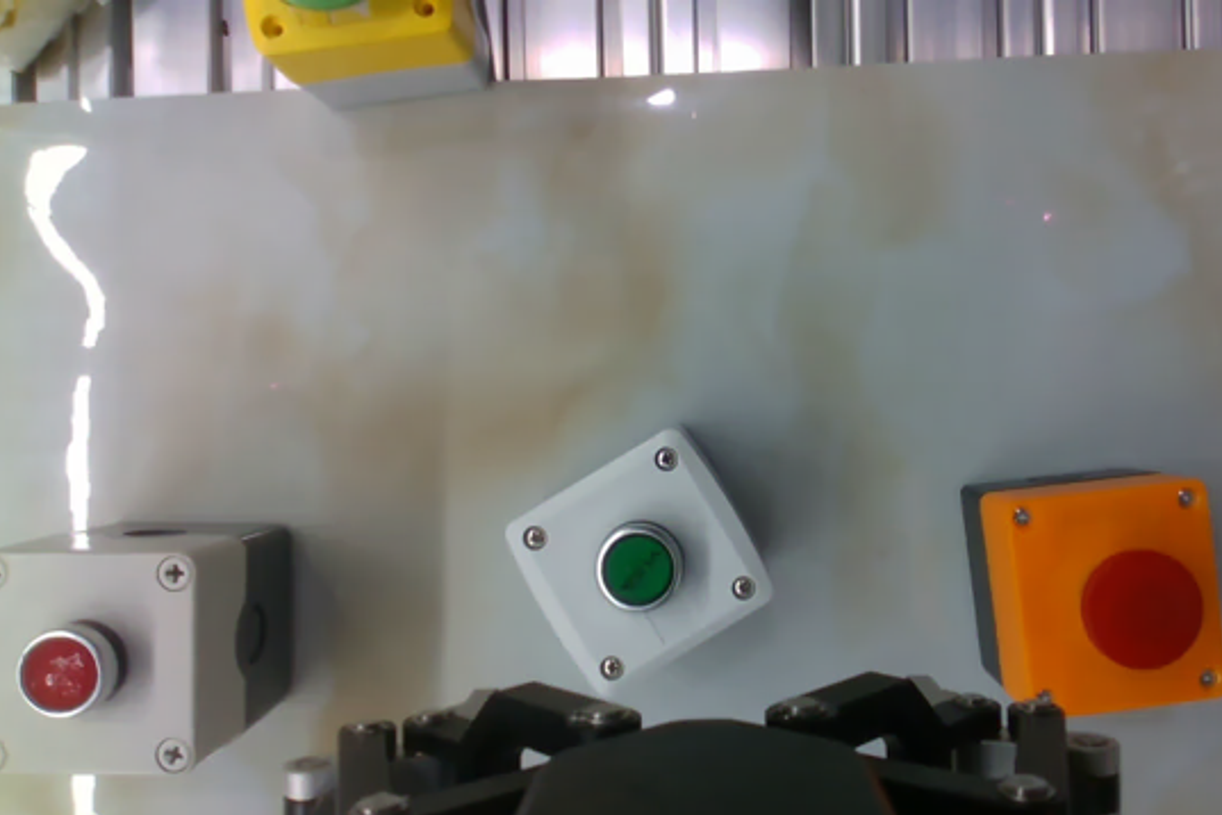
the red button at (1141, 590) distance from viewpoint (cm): 34.1
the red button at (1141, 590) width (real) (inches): 1.5
